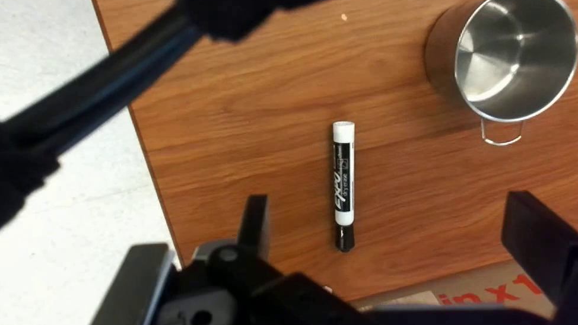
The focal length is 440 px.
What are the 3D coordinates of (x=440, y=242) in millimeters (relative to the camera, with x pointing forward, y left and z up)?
(407, -144, -76)

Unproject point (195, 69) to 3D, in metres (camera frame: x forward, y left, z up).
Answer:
(0.353, 0.074, 0.075)

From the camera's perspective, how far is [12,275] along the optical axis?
3.962ft

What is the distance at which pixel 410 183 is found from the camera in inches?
15.30

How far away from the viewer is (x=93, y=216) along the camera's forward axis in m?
1.173

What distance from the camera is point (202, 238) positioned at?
0.391m

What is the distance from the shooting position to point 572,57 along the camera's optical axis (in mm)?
308

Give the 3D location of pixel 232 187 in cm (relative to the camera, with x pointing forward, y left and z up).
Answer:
(38.0, 4.9, -2.1)

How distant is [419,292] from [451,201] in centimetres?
9.4

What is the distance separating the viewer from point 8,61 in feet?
3.584

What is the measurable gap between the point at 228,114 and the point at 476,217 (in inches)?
9.75

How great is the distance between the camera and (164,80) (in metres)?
0.354

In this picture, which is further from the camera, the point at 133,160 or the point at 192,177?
the point at 133,160

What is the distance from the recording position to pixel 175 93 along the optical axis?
0.357 metres

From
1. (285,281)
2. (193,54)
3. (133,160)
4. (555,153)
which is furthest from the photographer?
(133,160)

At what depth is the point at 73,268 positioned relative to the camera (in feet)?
3.974

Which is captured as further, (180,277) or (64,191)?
(64,191)

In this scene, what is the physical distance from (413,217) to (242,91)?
19.3 cm

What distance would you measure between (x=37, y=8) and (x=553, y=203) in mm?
1149

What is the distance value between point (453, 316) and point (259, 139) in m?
0.290

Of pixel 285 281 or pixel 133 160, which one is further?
pixel 133 160

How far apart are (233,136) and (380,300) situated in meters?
0.209

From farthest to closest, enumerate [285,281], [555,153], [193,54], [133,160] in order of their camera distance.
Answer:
[133,160], [555,153], [193,54], [285,281]
